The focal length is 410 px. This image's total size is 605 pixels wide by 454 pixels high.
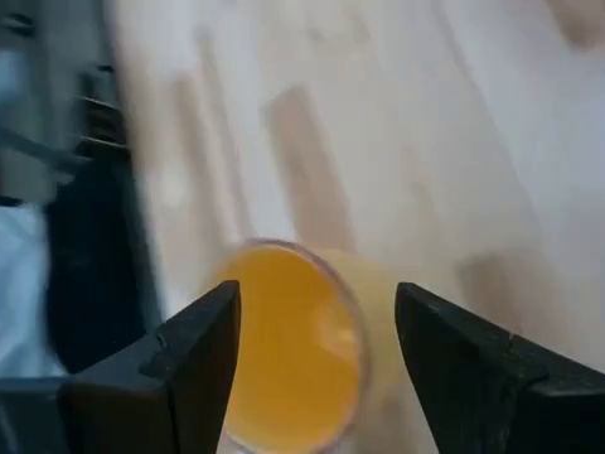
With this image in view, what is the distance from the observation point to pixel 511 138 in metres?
0.230

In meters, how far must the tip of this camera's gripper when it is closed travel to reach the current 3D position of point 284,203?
0.206

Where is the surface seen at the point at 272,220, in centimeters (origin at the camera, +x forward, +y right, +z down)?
(31.1, -2.3, -0.5)

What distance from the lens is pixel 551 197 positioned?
218mm

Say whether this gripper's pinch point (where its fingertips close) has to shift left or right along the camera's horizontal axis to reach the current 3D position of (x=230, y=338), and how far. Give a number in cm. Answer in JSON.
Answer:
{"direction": "left", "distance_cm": 2.2}

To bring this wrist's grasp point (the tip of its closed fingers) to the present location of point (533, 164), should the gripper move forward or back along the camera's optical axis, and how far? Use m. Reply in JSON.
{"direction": "forward", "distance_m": 0.114}

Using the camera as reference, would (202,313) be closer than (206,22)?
Yes

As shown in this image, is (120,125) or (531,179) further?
(120,125)

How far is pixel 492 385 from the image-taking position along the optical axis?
0.067 meters

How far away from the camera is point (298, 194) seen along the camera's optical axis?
0.999ft

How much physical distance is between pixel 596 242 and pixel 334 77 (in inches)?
7.46

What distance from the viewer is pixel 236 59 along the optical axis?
13.63 inches

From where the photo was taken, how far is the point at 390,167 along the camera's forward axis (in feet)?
0.878

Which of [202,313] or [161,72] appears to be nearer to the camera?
[202,313]

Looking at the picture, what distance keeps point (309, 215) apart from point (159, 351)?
0.236 metres

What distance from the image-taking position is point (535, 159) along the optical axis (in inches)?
8.79

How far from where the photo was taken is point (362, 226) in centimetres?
27.2

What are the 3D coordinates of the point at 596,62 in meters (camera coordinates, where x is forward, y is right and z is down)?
(0.211, 0.148, -0.083)

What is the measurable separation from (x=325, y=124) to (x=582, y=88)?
0.151 m

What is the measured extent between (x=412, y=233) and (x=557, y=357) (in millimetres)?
191

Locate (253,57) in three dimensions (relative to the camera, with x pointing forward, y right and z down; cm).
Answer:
(33.6, -4.1, -14.1)

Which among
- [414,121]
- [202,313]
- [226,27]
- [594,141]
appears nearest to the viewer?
[202,313]

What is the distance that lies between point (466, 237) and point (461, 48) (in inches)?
4.48

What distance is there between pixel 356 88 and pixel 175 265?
221 millimetres

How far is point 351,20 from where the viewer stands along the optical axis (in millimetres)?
289

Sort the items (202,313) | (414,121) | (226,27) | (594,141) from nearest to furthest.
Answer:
(202,313)
(594,141)
(414,121)
(226,27)

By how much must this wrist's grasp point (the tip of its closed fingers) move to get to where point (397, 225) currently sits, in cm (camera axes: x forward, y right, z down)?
(15.0, 5.4, -2.0)
